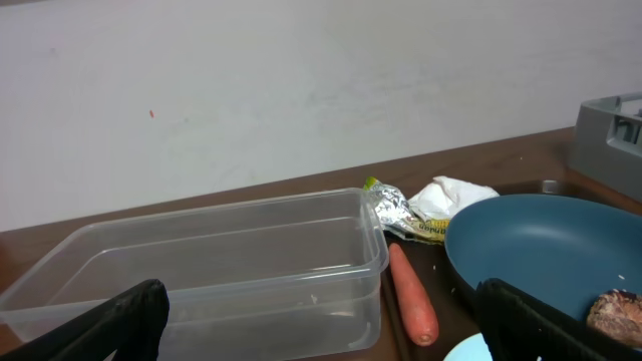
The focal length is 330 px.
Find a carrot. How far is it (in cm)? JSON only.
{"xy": [415, 306], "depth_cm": 28.1}
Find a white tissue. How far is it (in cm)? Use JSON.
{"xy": [448, 195], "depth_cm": 43.5}
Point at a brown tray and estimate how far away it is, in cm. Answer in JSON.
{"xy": [426, 256], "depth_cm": 37.3}
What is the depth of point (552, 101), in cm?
64.1
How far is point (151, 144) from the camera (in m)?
0.58
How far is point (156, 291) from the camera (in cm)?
9.0
